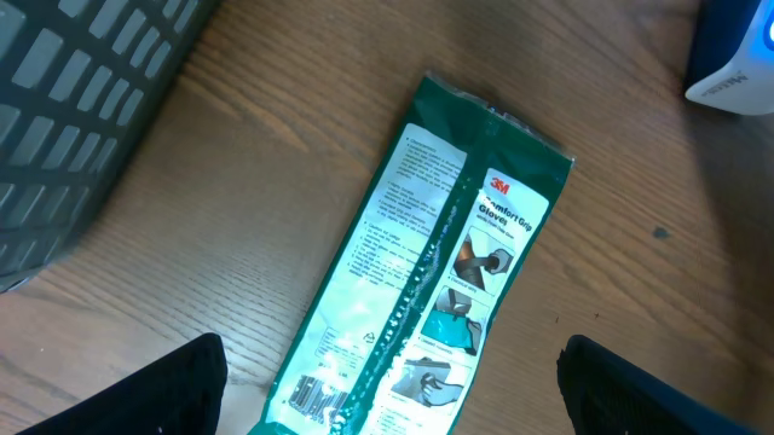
* **move to the green plastic glove packet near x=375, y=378 in tool frame:** 1.0cm left, 15.5cm down and 13.1cm forward
* **L/R offset from the gripper to the barcode:** 5.1cm left
* **forward gap from fingertips along the gripper's pointing direction to the barcode:** 12.3cm
* **wrist-cam vertical offset from the tool axis to the barcode:** 16.9cm down
